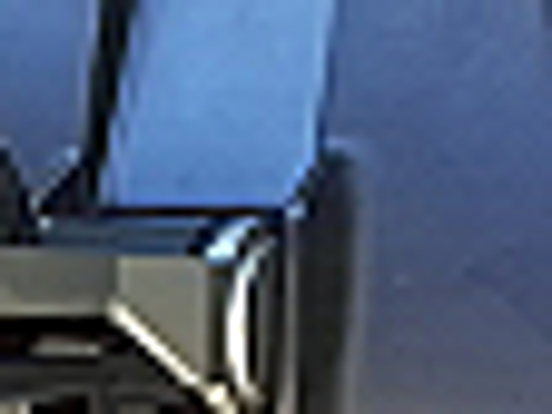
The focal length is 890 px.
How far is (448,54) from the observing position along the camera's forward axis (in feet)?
1.822

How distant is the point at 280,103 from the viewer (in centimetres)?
61.5

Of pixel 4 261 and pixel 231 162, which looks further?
pixel 231 162

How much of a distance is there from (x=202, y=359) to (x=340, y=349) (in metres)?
0.094

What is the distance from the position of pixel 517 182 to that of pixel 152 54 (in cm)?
30.0

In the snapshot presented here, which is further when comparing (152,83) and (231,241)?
(152,83)

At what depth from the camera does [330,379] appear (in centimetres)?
52.1

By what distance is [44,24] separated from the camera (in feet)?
2.325

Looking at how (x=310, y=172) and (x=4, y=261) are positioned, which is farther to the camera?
(x=310, y=172)

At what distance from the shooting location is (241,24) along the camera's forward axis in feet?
2.165

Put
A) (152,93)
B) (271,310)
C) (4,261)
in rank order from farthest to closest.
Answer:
(152,93), (271,310), (4,261)

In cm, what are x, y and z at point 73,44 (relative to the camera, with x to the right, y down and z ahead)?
(-15.9, -13.0, 69.7)

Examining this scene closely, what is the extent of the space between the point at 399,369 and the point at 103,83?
0.327 m

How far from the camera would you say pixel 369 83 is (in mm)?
573

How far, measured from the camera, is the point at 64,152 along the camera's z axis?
0.677 meters

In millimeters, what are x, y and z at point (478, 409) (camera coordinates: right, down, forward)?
(101, 105, 493)

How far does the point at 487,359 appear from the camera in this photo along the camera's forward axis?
0.499 meters

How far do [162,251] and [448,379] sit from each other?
0.543ft

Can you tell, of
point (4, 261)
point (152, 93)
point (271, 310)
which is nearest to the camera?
point (4, 261)

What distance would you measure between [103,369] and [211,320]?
0.066 metres

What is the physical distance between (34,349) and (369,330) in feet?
0.655

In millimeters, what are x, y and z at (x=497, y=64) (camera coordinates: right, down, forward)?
(119, -79, 543)

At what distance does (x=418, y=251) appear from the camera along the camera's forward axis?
528 mm
